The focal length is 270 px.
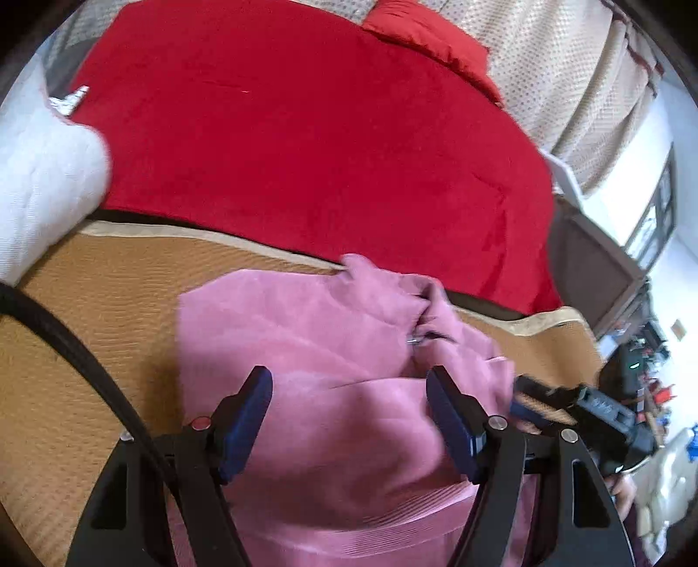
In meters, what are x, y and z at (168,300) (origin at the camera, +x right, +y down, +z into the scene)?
(-0.186, 0.001, 0.233)

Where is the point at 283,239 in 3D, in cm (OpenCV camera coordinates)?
(-10.7, -10.0, 42.7)

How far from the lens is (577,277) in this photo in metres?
0.78

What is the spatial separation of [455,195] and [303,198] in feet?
0.90

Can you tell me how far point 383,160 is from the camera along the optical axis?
1.331 ft

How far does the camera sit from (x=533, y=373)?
1.567ft

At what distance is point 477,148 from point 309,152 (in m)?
0.31

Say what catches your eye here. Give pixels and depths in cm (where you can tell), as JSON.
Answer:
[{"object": "beige dotted curtain", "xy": [567, 79]}, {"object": "red plush blanket", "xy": [306, 131], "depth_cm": 37.3}]

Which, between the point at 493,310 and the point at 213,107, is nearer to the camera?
the point at 213,107

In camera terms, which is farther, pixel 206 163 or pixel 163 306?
pixel 206 163

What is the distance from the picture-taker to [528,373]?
46.5 cm

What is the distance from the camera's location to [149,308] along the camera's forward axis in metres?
0.21

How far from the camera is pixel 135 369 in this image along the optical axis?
6.58 inches

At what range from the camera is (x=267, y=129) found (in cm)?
36.0

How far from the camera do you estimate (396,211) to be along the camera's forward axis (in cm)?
44.8

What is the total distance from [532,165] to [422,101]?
1.060 feet

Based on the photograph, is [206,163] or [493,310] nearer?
[206,163]

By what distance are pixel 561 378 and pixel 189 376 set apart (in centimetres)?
77.4
